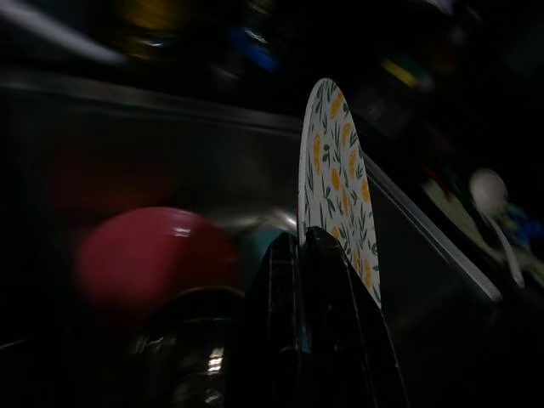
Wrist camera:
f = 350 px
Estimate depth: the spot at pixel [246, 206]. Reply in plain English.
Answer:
That's 56.6 cm.
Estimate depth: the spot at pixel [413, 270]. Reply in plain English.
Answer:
That's 51.7 cm.
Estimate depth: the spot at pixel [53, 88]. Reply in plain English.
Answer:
That's 28.8 cm.
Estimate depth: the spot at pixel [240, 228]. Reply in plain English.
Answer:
That's 54.1 cm.
